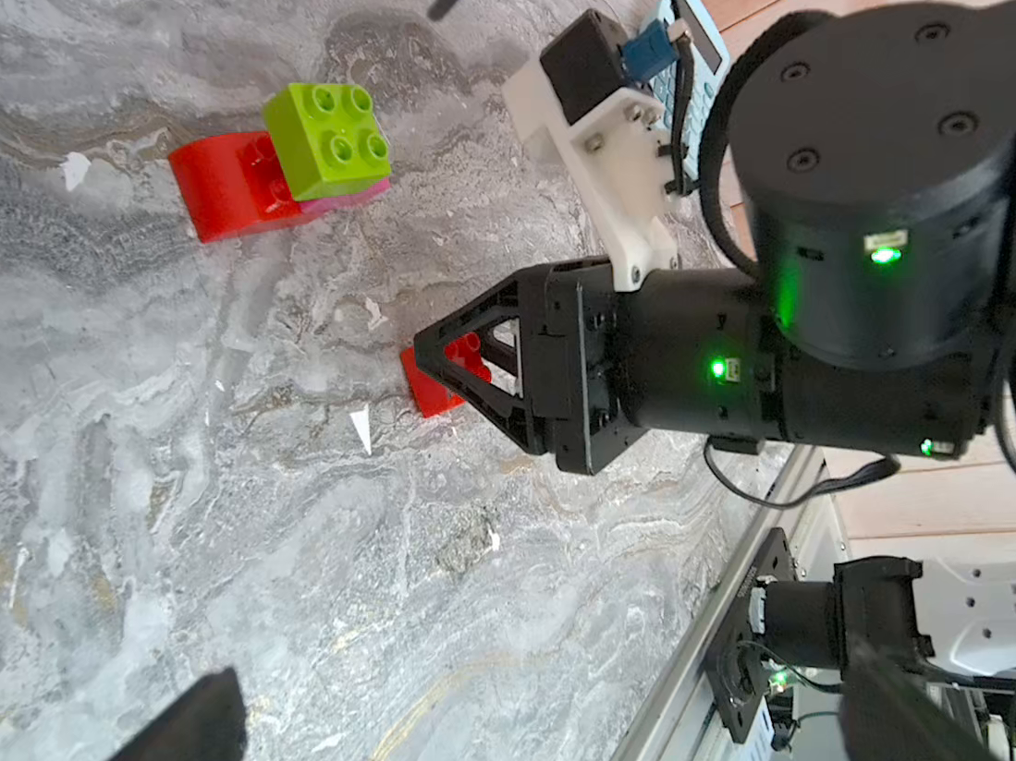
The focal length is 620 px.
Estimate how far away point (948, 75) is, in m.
0.131
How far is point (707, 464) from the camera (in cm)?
51.1
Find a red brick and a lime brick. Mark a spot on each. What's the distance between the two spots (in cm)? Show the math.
Red brick: at (226, 196), depth ≈ 22.2 cm
Lime brick: at (330, 143), depth ≈ 20.6 cm
Offset across the image ≈ 4.4 cm
Depth offset = 22.2 - 20.6 = 1.6 cm
Total distance = sqrt(offset across the image^2 + depth offset^2) = sqrt(4.4^2 + 1.6^2) = 4.7 cm
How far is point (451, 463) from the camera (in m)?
0.301
